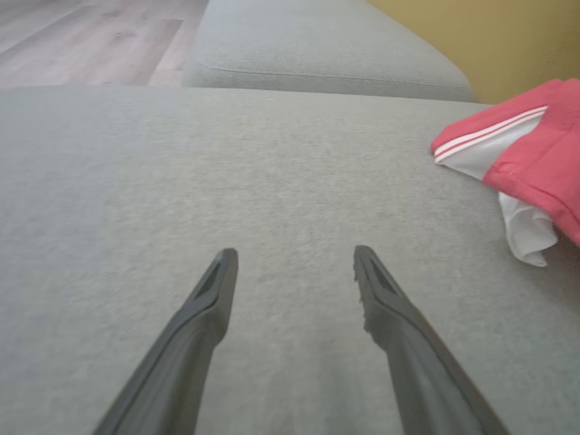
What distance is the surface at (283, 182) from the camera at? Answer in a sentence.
The estimated depth of the surface at (283, 182) from the camera is 199 mm.

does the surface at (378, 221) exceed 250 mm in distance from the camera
nope

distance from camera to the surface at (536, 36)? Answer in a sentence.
Along the camera's viewing axis, the surface at (536, 36) is 483 mm out.

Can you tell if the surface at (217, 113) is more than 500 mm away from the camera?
nope

